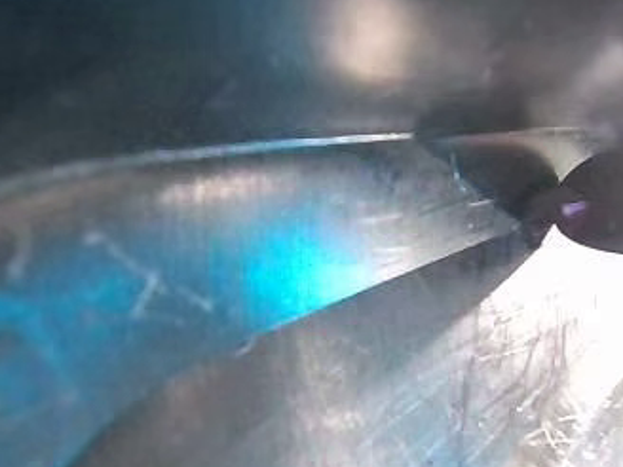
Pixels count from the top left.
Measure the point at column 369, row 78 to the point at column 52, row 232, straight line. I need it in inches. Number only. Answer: 1.7
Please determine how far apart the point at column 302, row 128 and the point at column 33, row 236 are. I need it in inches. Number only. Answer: 1.5
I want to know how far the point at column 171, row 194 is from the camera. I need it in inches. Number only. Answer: 3.1
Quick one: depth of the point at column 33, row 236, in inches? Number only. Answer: 2.8
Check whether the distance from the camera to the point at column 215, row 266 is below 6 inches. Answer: Yep
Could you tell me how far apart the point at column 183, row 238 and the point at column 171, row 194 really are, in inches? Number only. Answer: 0.2
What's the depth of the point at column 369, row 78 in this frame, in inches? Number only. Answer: 3.0
